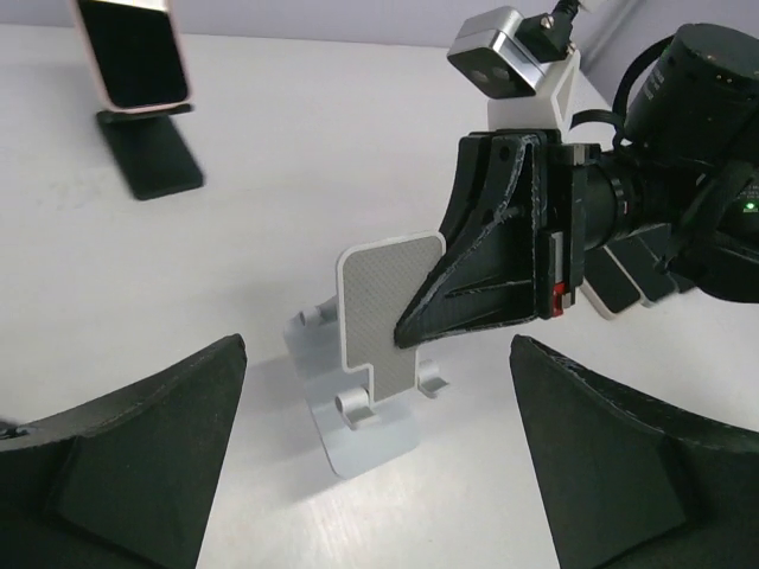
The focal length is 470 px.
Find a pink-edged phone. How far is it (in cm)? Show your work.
Pixel: (131, 36)
Endpoints: (90, 61), (179, 41)
Size in the image = √((179 − 90)² + (61 − 41)²) = 91 px
Actual size ≈ 7.3 cm
Distance from the camera = focal length × actual size ÷ size in the image = 470 × 7.3 ÷ 91 = 37.7 cm
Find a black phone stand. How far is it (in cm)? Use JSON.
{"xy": [157, 162], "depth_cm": 45.1}
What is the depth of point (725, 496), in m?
0.057
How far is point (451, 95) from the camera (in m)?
0.683
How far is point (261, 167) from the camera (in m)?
0.499
